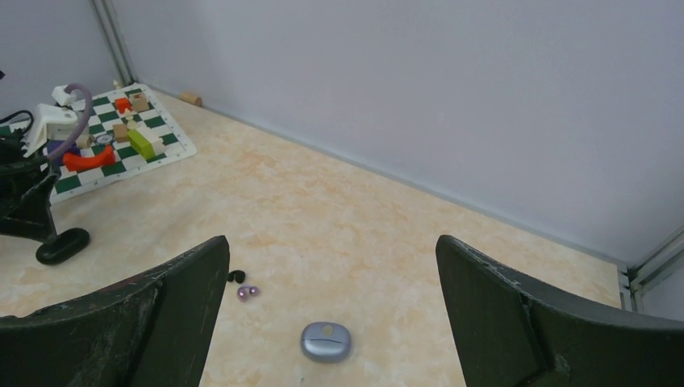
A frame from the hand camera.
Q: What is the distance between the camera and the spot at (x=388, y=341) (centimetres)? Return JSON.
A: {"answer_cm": 46.1}
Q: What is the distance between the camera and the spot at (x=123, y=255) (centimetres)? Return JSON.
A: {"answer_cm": 51.9}
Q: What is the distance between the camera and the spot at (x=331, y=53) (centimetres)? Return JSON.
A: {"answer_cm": 62.1}
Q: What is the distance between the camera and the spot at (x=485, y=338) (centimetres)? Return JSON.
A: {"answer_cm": 10.1}
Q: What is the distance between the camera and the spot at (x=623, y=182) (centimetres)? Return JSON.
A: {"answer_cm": 53.2}
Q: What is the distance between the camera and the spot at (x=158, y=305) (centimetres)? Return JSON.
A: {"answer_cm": 8.9}
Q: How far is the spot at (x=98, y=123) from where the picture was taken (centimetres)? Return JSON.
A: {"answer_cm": 74.0}
